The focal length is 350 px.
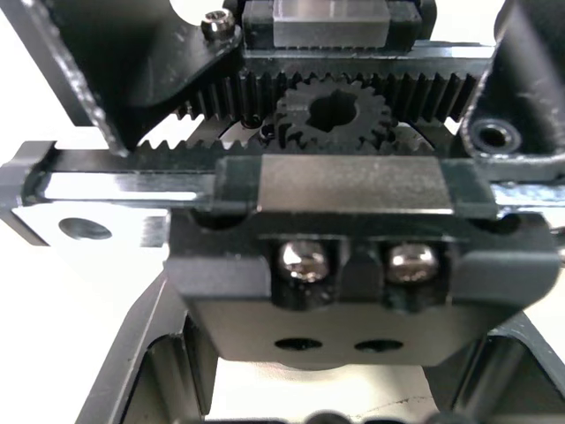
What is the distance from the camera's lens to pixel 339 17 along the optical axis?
64 millimetres

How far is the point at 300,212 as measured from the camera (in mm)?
50

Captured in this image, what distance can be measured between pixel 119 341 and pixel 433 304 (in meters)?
0.06

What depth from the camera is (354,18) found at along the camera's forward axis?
2.51 inches

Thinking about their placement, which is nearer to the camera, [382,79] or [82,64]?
[82,64]

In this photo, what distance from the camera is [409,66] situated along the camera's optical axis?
72 mm

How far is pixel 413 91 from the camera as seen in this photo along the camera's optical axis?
0.247 ft

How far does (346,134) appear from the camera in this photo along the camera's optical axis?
66 mm

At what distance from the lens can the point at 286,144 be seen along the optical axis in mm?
66

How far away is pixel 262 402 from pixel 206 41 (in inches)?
3.19

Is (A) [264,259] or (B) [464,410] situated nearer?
(A) [264,259]

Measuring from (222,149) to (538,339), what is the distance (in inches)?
2.64

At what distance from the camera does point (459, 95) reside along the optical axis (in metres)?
0.07

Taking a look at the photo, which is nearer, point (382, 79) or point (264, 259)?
point (264, 259)

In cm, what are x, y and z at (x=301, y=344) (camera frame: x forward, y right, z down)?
(6.2, 0.4, 2.4)

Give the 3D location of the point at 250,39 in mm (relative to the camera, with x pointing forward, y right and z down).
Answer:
(68, -6, -34)

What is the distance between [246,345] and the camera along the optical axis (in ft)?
0.20

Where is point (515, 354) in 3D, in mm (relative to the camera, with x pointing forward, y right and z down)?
(64, 43, 26)

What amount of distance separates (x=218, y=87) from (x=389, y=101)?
39 millimetres

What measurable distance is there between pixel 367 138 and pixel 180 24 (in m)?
0.04
